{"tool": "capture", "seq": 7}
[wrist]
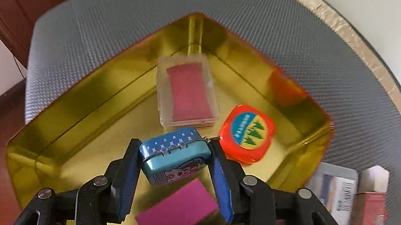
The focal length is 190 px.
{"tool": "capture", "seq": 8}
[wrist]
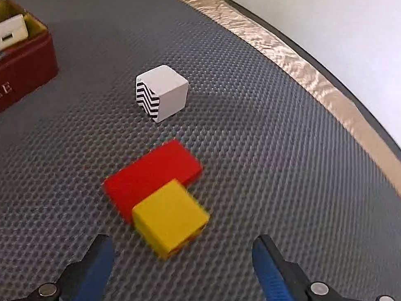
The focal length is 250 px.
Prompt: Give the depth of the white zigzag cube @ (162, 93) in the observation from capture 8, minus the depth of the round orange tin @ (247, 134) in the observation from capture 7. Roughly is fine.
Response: 5 cm.

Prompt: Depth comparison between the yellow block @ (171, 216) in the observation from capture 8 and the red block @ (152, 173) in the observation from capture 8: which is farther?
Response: The red block.

